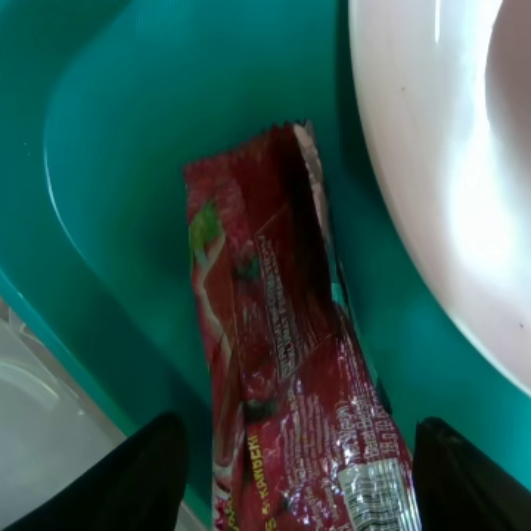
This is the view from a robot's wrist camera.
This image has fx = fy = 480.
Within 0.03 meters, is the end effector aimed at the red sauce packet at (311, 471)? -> yes
